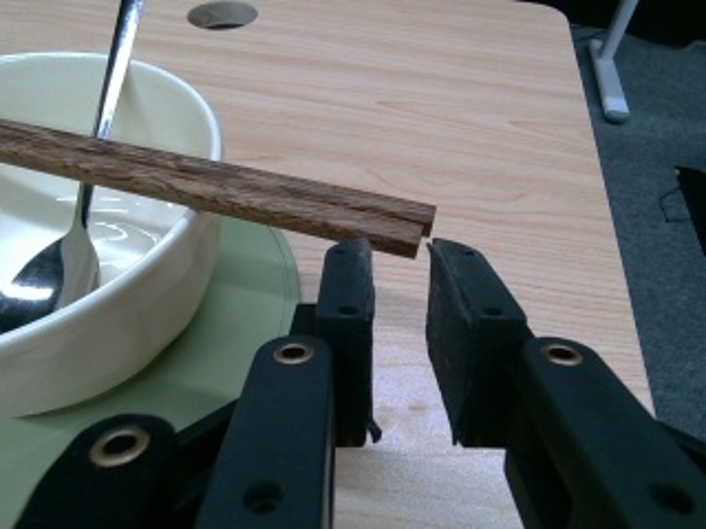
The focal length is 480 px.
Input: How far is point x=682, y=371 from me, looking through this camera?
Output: That's 0.908 m.
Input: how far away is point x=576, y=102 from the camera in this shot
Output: Looks like 0.282 m.
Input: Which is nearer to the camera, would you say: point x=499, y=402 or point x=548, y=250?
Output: Point x=499, y=402 sits closer.
